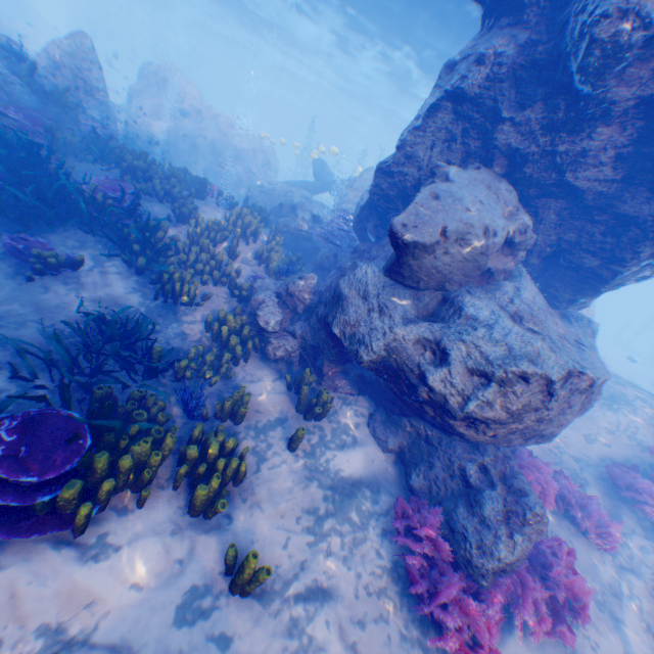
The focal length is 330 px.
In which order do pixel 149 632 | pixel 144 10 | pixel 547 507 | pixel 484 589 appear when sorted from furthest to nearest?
pixel 144 10, pixel 547 507, pixel 484 589, pixel 149 632

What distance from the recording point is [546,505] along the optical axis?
23.9 ft

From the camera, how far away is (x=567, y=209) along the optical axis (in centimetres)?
712

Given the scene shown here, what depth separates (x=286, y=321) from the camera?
7.37 meters

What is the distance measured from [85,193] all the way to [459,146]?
8171 millimetres

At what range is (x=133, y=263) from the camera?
7434 mm

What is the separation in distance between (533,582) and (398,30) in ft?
86.4

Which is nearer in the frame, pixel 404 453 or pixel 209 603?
pixel 209 603

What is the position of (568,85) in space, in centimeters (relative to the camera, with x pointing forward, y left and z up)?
(543, -402, 402)

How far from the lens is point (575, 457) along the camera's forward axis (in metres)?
9.78

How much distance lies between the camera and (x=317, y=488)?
5344 mm

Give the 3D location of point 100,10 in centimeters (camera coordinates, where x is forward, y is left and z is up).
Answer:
(7819, 5412, 7562)

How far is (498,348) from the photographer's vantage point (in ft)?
16.5

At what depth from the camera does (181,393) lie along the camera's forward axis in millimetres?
5676

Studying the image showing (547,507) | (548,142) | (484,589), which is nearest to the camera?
(484,589)

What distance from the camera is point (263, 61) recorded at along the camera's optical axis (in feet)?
153

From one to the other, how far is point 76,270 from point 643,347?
87.4m

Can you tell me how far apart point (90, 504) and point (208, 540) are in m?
1.44

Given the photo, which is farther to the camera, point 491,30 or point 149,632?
point 491,30

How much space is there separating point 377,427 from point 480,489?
2.14 metres

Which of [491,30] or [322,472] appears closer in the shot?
[322,472]

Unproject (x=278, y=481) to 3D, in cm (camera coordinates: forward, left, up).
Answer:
(519, 77, -246)

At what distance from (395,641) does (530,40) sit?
31.7ft
